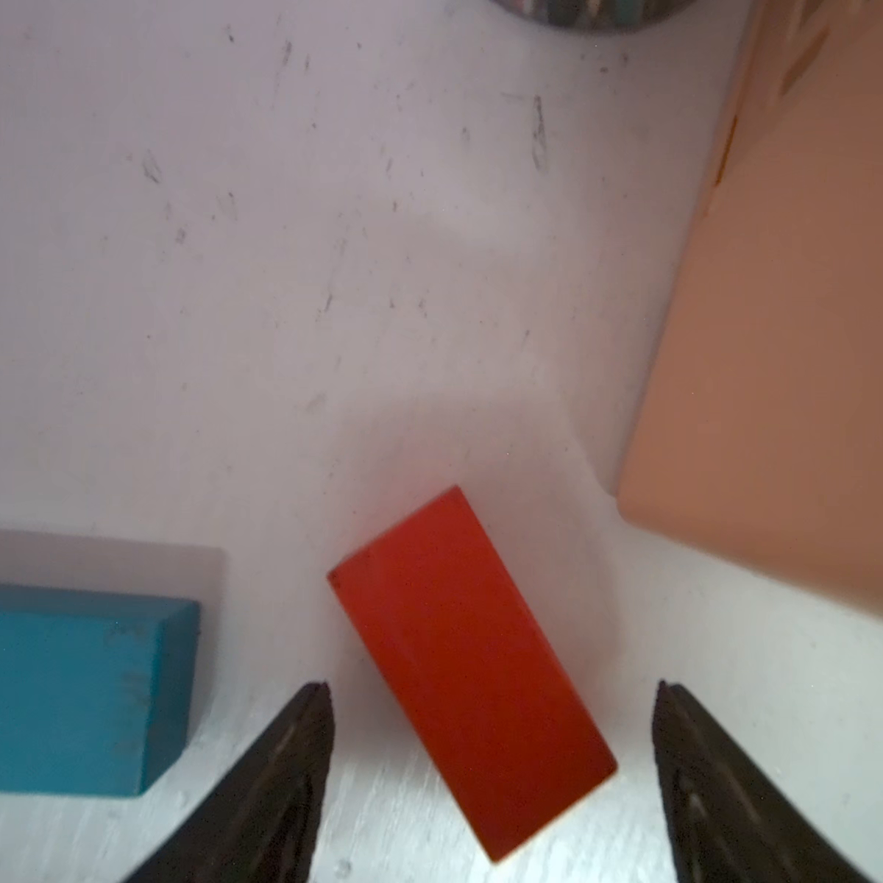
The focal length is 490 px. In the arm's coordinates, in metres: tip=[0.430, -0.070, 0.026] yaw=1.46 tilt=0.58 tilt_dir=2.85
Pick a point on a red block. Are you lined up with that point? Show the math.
Red block: pixel (429, 596)
Spot straight below the gripper: (488, 713)
Error right in the picture ≈ -0.011 m
Error up in the picture ≈ 0.021 m
Picture right, in the arm's axes = (cos(yaw), sin(yaw)) = (cos(1.46), sin(1.46)) = (0.111, 0.994)
Picture up, in the arm's axes = (-sin(yaw), cos(yaw)) = (-0.994, 0.111)
Move = error right × picture right + error up × picture up = -0.011 × (0.111, 0.994) + 0.021 × (-0.994, 0.111) = (-0.022, -0.009) m
New position = tip + move = (0.430, -0.070) + (-0.022, -0.009) = (0.408, -0.079) m
Distance to move = √((-0.022)² + (-0.009)²) = 0.024 m
Lined up (within 0.02 m)? 0.024 ≥ 0.02, so no
